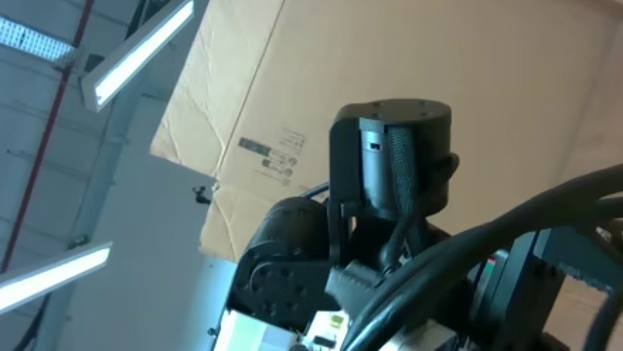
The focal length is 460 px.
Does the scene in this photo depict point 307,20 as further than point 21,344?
No

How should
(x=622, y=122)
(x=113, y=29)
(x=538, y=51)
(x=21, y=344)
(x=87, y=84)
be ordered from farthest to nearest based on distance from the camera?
(x=21, y=344)
(x=113, y=29)
(x=87, y=84)
(x=538, y=51)
(x=622, y=122)

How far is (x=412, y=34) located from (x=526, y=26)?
0.230 m

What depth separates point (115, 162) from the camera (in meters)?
3.549

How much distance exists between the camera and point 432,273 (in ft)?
0.268

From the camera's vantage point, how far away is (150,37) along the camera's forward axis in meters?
2.853

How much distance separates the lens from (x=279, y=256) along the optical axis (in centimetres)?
28.0

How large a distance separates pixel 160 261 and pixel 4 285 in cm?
106.4

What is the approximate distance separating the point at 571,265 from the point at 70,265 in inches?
132.67

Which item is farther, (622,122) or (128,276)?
(128,276)

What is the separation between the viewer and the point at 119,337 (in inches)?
142.37

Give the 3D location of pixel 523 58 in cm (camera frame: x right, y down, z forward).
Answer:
(43.2, -23.8, 91.8)

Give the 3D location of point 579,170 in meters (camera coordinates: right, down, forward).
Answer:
(0.517, -0.010, 0.848)

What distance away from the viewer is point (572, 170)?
872mm

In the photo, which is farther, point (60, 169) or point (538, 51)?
point (60, 169)

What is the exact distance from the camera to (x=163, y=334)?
359.2 centimetres

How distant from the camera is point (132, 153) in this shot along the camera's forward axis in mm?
3541

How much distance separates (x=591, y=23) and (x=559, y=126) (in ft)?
0.705

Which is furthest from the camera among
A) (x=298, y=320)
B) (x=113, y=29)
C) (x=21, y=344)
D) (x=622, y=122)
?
(x=21, y=344)

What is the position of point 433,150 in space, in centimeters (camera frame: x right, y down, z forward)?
(6.7, -1.3, 24.8)

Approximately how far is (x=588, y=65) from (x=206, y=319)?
3284 mm

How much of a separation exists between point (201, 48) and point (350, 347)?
0.977 metres

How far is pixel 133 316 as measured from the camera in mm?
3602
